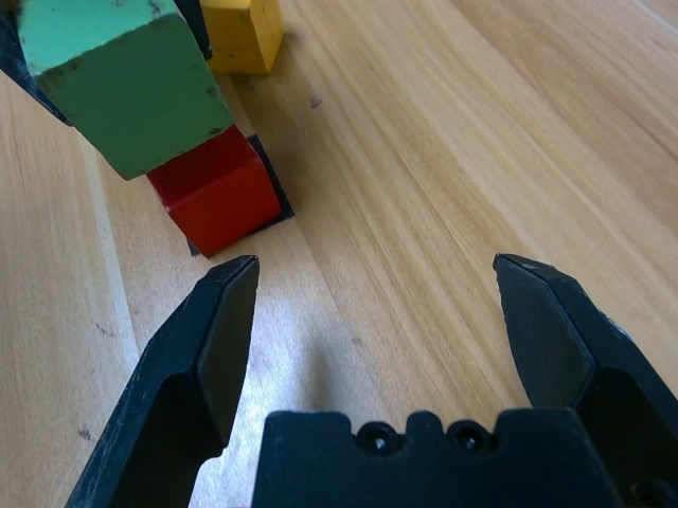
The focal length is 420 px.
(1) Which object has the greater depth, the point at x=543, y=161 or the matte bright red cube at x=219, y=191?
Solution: the point at x=543, y=161
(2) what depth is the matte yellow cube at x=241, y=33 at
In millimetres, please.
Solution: 216 mm
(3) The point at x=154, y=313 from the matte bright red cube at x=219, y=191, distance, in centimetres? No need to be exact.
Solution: 6 cm
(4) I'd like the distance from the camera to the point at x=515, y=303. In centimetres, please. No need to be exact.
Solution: 11 cm
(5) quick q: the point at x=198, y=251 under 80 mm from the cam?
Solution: no
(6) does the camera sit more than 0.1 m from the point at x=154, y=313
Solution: yes
